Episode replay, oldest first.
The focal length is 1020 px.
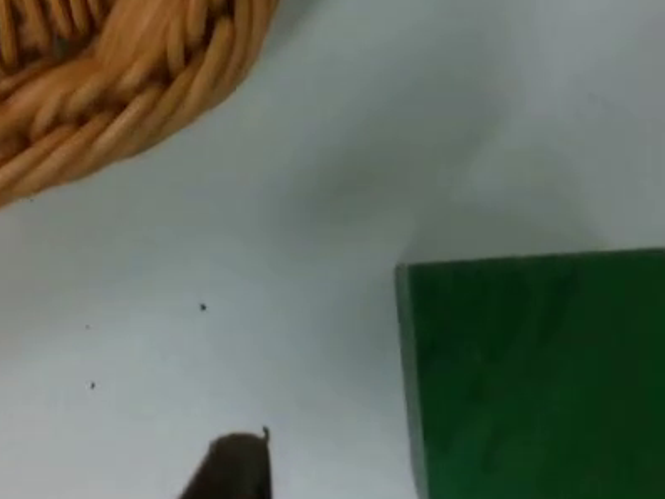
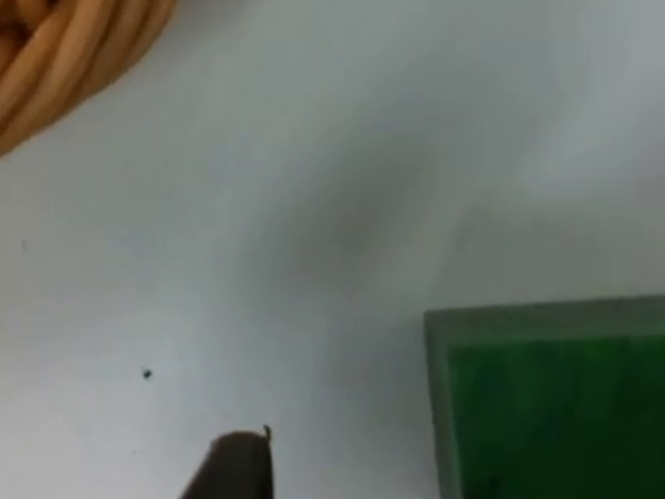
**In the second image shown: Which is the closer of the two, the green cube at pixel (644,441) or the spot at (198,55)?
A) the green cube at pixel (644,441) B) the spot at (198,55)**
A

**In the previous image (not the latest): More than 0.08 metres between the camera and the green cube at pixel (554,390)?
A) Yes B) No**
A

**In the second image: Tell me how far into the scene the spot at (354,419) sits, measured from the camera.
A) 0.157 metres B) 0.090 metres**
A

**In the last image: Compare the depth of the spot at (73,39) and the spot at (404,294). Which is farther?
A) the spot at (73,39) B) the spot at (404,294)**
B

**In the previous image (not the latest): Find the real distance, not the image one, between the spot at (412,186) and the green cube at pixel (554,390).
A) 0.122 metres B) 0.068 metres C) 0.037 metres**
B

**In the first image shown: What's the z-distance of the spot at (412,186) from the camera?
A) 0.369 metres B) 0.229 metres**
B

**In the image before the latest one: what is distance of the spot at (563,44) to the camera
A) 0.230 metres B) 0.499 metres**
A

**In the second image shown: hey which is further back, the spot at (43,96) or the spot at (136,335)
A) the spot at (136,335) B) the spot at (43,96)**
A

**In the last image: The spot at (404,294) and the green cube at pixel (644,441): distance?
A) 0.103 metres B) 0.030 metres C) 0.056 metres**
C

